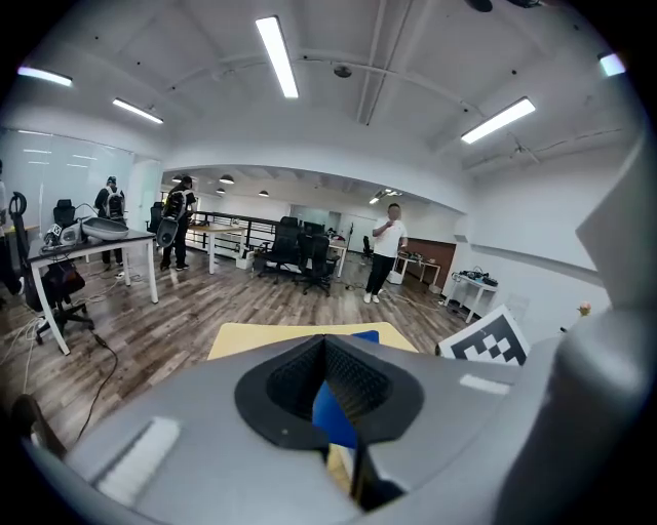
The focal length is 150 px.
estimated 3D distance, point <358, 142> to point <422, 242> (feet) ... 12.8
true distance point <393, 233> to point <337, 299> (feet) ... 4.5
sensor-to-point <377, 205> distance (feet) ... 16.0
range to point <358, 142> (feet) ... 8.7
